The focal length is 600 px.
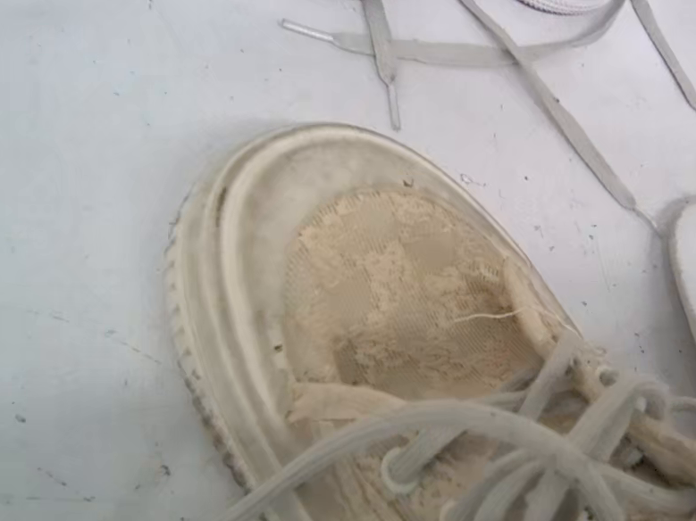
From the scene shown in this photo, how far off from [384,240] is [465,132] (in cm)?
7.9

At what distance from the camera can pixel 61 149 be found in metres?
0.193

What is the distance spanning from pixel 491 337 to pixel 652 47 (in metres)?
0.205

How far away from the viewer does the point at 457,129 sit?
0.760 ft

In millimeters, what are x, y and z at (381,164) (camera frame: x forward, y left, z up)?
(186, -12, 27)

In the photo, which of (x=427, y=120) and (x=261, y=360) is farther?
(x=427, y=120)

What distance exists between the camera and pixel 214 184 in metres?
0.172

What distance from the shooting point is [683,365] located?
0.212 metres

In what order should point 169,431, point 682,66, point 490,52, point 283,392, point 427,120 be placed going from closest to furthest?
point 283,392 < point 169,431 < point 427,120 < point 490,52 < point 682,66

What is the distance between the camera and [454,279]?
0.559ft

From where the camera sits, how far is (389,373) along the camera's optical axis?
162mm

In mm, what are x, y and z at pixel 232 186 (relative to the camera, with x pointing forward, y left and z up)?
(169, 27, 17)

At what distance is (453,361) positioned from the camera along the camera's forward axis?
0.164m

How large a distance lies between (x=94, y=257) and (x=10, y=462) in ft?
0.171

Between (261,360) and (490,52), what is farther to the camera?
(490,52)

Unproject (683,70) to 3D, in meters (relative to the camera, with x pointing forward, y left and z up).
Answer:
(0.282, -0.170, 0.091)

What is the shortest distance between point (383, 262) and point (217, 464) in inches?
2.64

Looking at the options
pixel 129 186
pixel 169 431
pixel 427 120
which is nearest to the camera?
pixel 169 431

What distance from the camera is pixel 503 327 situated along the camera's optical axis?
165 millimetres

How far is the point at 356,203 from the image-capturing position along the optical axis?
0.178 meters

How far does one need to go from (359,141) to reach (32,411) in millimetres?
108

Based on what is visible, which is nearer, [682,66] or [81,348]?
[81,348]

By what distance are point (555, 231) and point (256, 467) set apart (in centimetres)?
14.1
